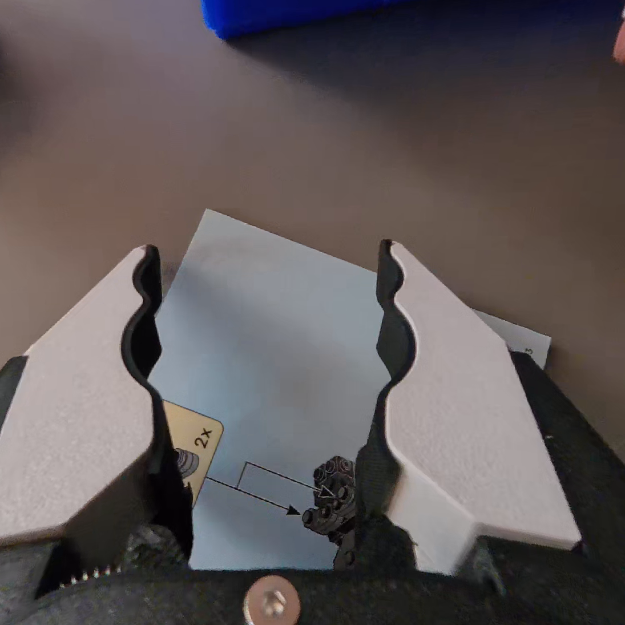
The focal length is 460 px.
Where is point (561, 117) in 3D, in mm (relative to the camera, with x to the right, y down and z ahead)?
(97, -77, 190)

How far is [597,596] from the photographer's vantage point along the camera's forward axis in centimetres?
5.9

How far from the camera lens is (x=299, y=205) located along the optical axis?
16.4 centimetres

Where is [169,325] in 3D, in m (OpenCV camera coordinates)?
(-0.048, 0.004, 0.147)

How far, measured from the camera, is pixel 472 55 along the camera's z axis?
0.190 metres

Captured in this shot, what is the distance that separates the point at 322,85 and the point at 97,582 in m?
0.175

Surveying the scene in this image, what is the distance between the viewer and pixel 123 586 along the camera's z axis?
51 millimetres

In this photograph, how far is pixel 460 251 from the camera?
0.170m

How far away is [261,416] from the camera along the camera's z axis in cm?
14.6

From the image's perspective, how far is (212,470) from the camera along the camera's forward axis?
140 millimetres

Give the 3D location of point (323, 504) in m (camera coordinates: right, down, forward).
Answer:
(0.002, 0.059, 0.143)

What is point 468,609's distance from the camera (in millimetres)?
53

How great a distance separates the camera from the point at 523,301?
17.0 centimetres
